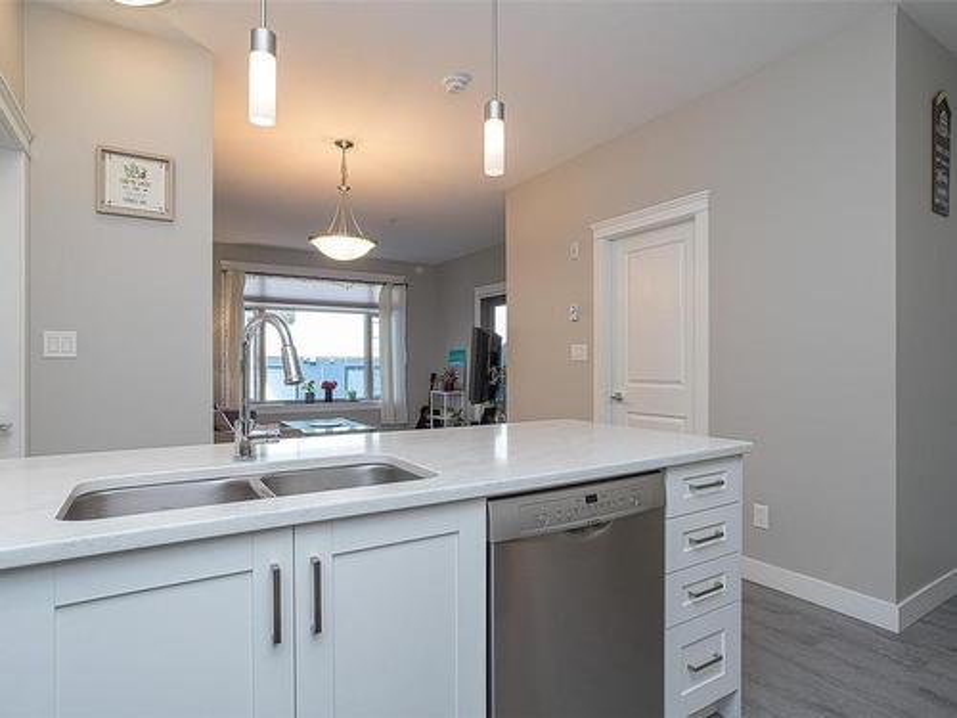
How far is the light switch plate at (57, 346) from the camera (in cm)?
232.4
